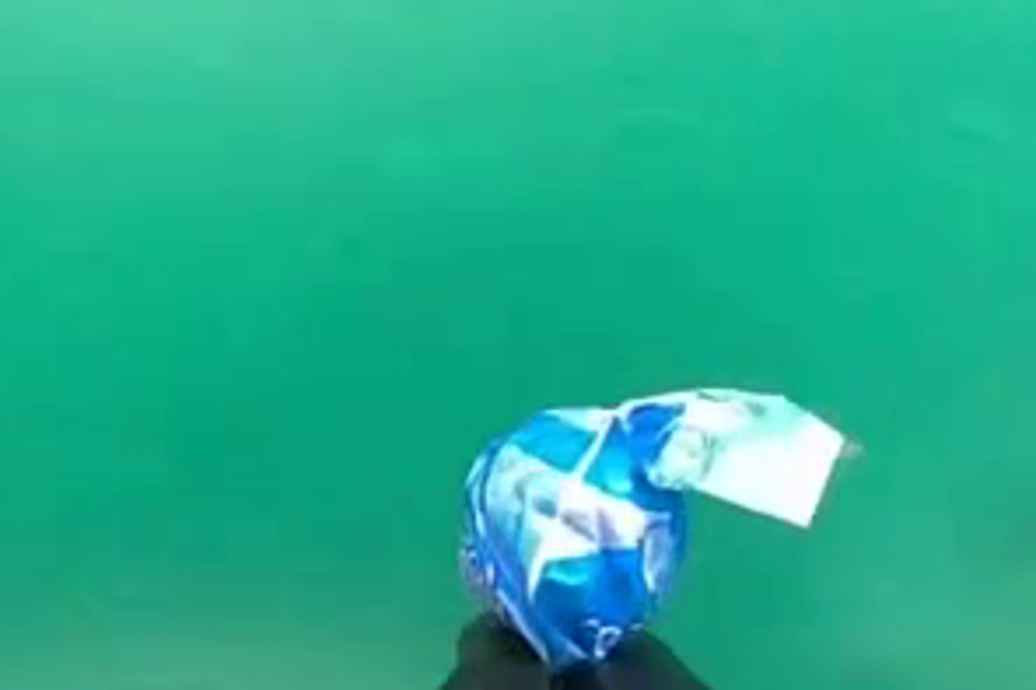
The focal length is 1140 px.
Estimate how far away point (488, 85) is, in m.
0.21
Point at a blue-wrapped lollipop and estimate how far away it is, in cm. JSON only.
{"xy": [582, 478], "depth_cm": 10.0}
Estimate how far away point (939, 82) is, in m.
0.19
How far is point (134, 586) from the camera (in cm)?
21.5
